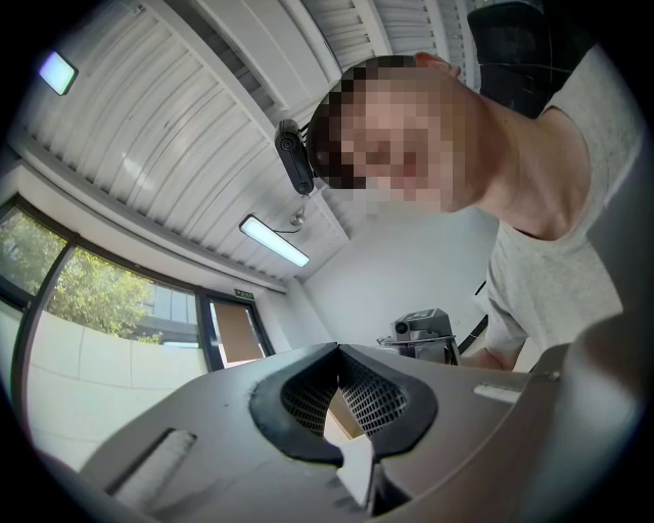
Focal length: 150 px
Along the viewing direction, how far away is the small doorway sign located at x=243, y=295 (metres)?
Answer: About 1.953 m
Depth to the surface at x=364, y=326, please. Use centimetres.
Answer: About 228.1 cm
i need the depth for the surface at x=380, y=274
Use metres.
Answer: About 2.503 m
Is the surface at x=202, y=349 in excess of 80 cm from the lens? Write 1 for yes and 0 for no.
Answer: 1
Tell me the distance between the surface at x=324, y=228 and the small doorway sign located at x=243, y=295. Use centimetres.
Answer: About 166.1 cm
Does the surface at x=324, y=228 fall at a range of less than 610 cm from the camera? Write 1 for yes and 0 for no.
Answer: 1
